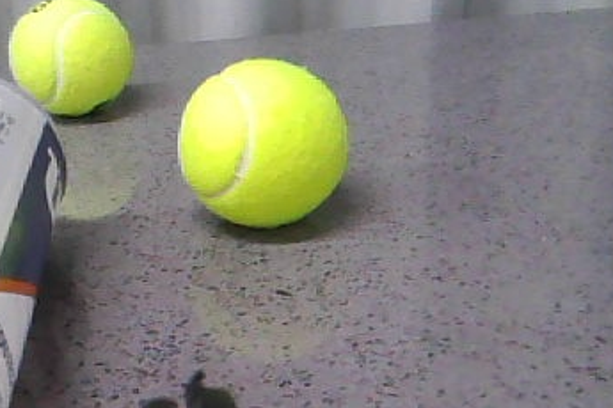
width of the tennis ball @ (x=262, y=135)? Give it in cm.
6.4
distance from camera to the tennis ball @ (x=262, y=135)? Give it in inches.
12.3
